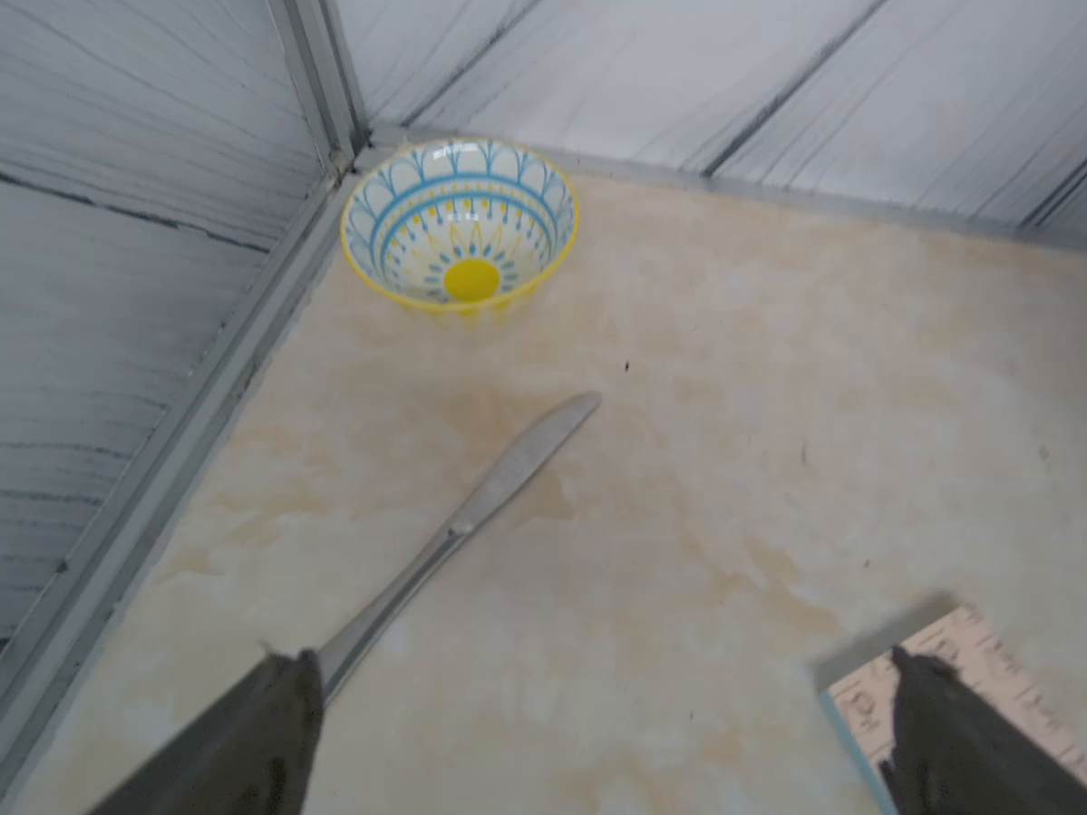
est. distance the metal knife at pixel (507, 470) to the glossy patterned bowl at pixel (460, 229) (inches) ... 6
the glossy patterned bowl at pixel (460, 229) width across (inches) ... 5
far object the glossy patterned bowl at pixel (460, 229) vs the metal knife at pixel (507, 470) ... glossy patterned bowl
